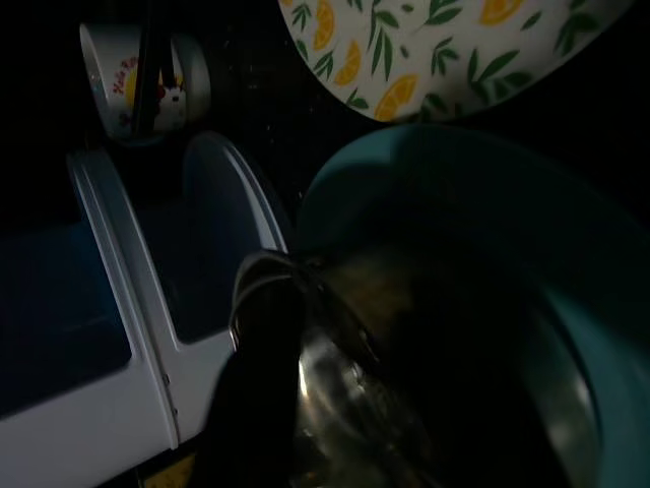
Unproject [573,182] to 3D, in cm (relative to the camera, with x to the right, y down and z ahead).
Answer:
(5.9, -1.4, 9.7)

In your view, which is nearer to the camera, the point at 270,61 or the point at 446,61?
the point at 446,61

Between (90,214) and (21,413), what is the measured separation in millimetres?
109

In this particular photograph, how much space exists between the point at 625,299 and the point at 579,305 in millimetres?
10

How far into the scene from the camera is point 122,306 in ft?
0.746

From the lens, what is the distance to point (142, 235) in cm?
24.2

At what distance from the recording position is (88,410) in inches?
8.73

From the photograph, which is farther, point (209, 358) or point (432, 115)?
point (209, 358)

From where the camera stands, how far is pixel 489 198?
0.117 metres

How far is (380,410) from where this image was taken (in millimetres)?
80

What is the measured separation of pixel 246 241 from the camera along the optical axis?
30.2 centimetres

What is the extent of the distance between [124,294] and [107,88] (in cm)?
15.6

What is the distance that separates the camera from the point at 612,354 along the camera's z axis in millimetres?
100

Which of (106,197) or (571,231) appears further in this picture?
(106,197)

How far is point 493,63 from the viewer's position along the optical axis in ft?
0.396

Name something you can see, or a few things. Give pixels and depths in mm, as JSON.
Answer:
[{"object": "teal plate", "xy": [569, 264], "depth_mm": 103}, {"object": "steel bowl", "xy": [345, 386], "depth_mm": 81}]

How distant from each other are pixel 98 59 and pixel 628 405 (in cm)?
34.2

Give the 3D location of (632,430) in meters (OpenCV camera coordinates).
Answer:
(0.084, 0.053, 0.111)
